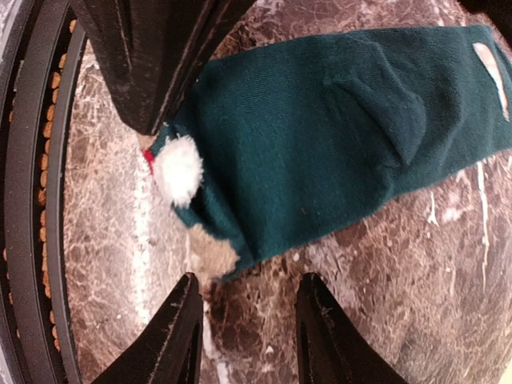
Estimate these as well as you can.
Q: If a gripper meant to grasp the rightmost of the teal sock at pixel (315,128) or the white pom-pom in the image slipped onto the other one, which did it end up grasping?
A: The white pom-pom.
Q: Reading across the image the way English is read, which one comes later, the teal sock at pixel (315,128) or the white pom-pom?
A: The teal sock.
